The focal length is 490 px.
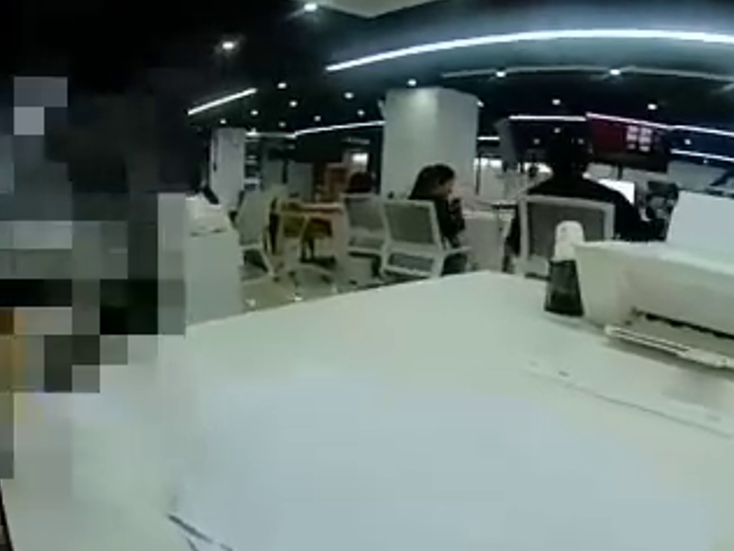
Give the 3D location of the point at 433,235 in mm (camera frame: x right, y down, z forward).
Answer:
(413, -253, 3084)

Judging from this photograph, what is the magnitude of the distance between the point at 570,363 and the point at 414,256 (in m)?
2.625

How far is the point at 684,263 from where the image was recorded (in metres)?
0.650

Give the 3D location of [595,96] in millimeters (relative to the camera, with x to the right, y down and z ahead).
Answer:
(2559, -2209, 5048)

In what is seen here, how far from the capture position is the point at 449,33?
4310 millimetres

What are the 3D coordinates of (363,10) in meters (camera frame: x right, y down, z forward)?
(-0.108, -2.151, 3.555)

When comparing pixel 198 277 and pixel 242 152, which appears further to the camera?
pixel 242 152

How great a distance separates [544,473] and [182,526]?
0.282m

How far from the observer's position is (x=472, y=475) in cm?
35.4

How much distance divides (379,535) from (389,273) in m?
3.130

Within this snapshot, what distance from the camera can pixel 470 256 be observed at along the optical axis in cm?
334.5

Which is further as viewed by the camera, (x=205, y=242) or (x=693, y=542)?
(x=205, y=242)

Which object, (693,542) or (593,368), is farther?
(593,368)

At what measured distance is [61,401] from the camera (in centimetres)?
47.0

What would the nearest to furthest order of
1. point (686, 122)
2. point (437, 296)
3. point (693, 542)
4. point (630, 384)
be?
1. point (693, 542)
2. point (630, 384)
3. point (437, 296)
4. point (686, 122)

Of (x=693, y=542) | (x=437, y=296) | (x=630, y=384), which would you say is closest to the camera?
(x=693, y=542)

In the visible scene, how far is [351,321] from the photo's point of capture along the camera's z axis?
78.4cm

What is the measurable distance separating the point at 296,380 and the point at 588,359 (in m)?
0.399

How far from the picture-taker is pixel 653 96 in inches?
184.78

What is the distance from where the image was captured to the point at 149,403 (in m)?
0.476

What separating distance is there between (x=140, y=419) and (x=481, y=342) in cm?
47.2

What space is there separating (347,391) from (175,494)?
0.233m

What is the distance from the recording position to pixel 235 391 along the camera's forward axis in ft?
1.678
